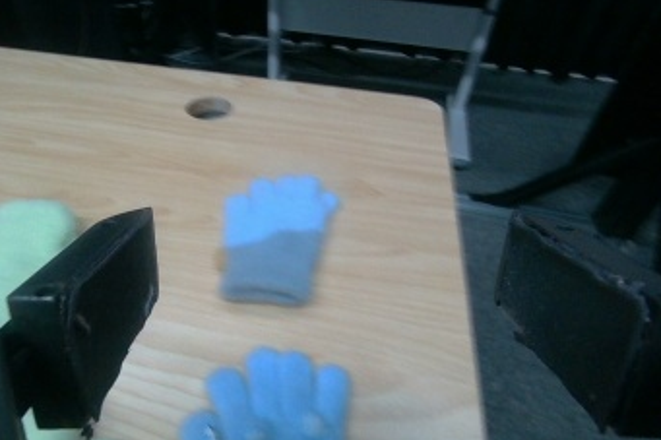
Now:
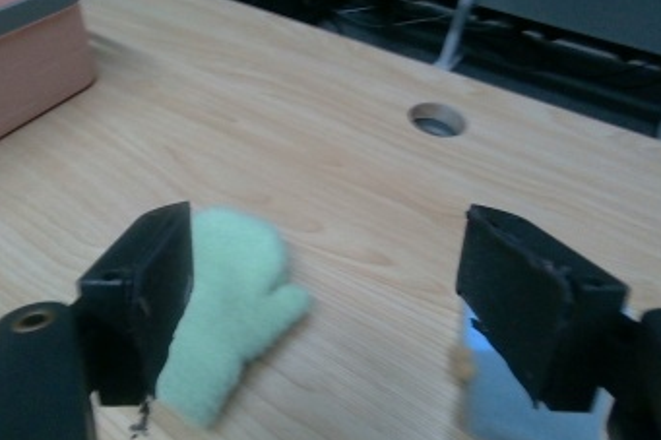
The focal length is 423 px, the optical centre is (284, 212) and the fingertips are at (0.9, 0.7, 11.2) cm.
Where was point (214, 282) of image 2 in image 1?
[10, 253]
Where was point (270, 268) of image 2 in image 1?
[58, 231]
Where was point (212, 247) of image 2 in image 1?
[5, 229]
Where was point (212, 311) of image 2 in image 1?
[7, 271]
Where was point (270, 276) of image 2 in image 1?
[58, 236]
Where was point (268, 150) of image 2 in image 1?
[63, 157]
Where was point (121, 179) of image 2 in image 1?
out of view
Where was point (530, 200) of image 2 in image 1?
[278, 148]
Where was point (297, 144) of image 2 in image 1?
[89, 148]
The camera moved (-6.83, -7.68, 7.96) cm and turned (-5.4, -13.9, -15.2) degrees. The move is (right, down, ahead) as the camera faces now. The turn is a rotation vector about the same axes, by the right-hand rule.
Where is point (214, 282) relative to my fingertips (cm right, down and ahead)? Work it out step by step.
Same point in image 1: (10, 253)
Lens distortion: small
With the camera's turn undone = (10, 253) rotated by (5.4, 13.9, 15.2) degrees = (141, 158)
Shift in y = 158 - 282 = -124 px
Pixels from centre = 158 - 212 = -54 px
Depth = (focal length * move down - pixels from centre * move ahead) / shift = (423 * (-7.68) - (-54) * 7.96) / (-124) = (-3248.64 - (-429.84)) / (-124) = -2818.8 / (-124) = 22.7 cm
Right of the camera = (x - centre x) * depth / focal length = (214 - 284) * 22.7 / 423 = -3.8 cm
Down from the camera = (y - centre y) * depth / focal length = (282 - 212) * 22.7 / 423 = 3.8 cm
From the fingertips = (right, down, depth) - fingertips = (-3.8, 3.8, 22.7) - (0.9, 0.7, 11.2) = (-4.7, 3.1, 11.5) cm
Between the fingers? no
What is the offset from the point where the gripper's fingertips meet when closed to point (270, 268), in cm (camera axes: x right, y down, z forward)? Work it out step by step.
Same point in image 1: (58, 231)
Lens distortion: small
With the camera's turn undone = (58, 231) rotated by (5.4, 13.9, 15.2) degrees = (183, 149)
Shift in y = 149 - 268 = -119 px
Pixels from centre = 149 - 212 = -63 px
Depth = (focal length * move down - pixels from centre * move ahead) / shift = (423 * (-7.68) - (-63) * 7.96) / (-119) = (-3248.64 - (-501.48)) / (-119) = -2747.16 / (-119) = 23.1 cm
Right of the camera = (x - centre x) * depth / focal length = (270 - 284) * 23.1 / 423 = -0.8 cm
Down from the camera = (y - centre y) * depth / focal length = (268 - 212) * 23.1 / 423 = 3.1 cm
From the fingertips = (right, down, depth) - fingertips = (-0.8, 3.1, 23.1) - (0.9, 0.7, 11.2) = (-1.7, 2.4, 11.9) cm
Between the fingers? no
